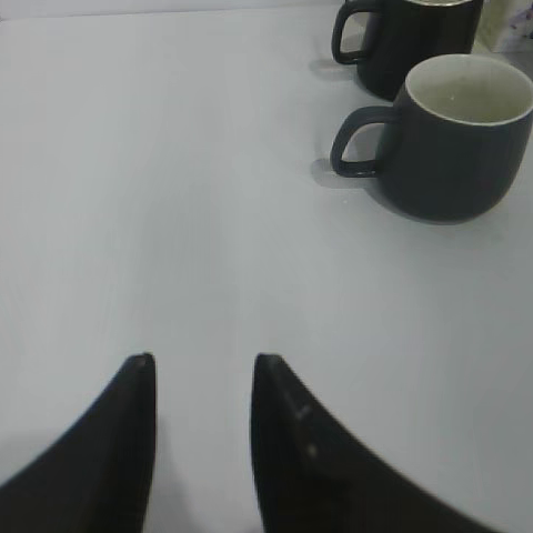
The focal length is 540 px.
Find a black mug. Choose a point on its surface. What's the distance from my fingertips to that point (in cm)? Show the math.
Where the fingertips would meet: at (201, 409), depth: about 12.0 cm
Black mug: at (459, 121), depth: about 32.4 cm
Ahead = object depth - fingertip depth = 32.4 - 12.0 = 20.4 cm
Right of the fingertips: about 15.6 cm
Down from the fingertips: about -11.0 cm
Total distance = sqrt(ahead^2 + right^2 + down^2) = sqrt(20.4^2 + 15.6^2 + (-11.0)^2) = 27.9 cm
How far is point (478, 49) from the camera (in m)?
0.522
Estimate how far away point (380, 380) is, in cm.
30.1
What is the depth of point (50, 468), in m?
0.076
